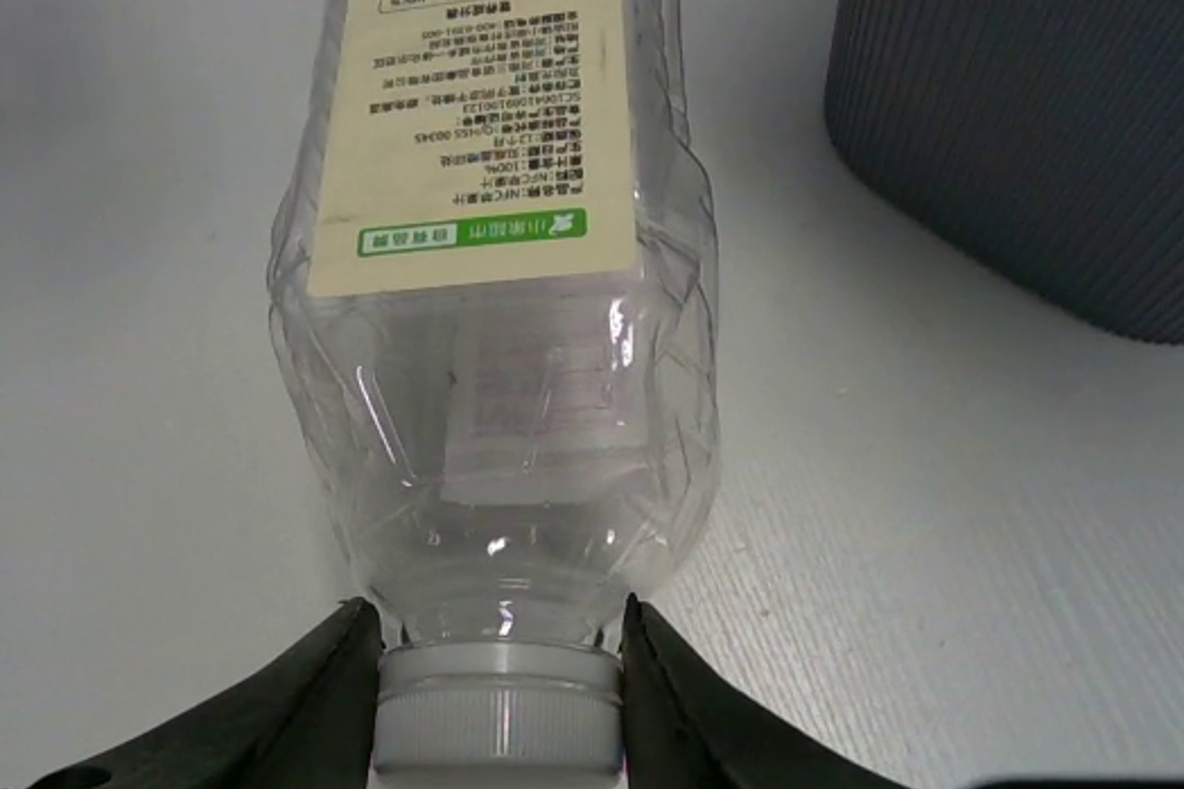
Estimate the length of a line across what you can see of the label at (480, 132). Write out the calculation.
True span ≈ 4.9 cm
Opposite edges: (331, 132), (629, 132)
Apparent span = 629 - 331 = 298 px
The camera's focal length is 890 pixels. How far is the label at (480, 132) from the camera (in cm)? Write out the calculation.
Distance = focal length · true span / apparent span = 890 · 4.9 / 298 = 14.6 cm
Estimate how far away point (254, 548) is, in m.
0.333
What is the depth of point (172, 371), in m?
0.362
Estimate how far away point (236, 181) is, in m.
0.390
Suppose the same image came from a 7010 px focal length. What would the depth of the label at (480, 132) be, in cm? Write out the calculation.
Distance = focal length · true span / apparent span = 7010 · 4.9 / 298 = 115.3 cm
